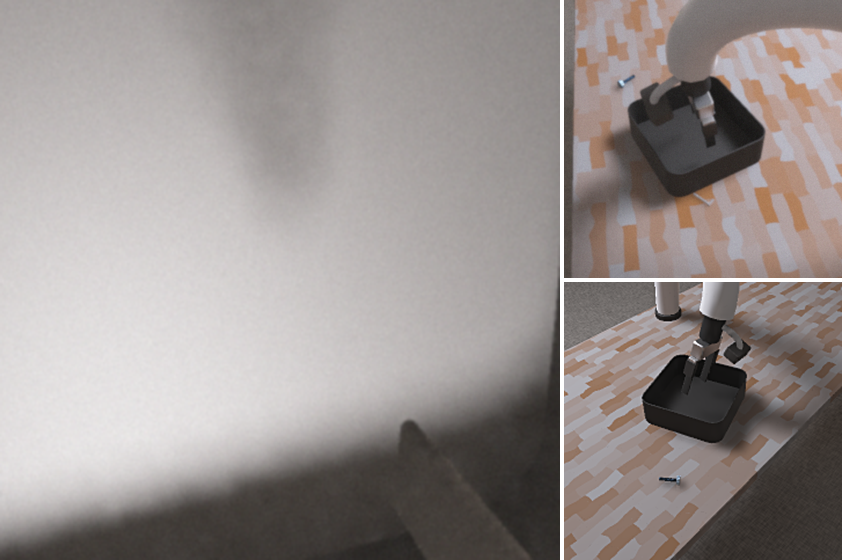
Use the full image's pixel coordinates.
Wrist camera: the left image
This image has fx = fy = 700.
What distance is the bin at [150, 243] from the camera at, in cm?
16.6 cm.
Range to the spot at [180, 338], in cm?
17.9 cm.
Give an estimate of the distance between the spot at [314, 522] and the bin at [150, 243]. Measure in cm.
10.8 cm.
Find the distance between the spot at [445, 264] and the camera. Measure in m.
0.198 m.
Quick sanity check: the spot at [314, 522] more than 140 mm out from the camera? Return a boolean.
True
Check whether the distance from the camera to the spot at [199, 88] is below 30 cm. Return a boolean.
True
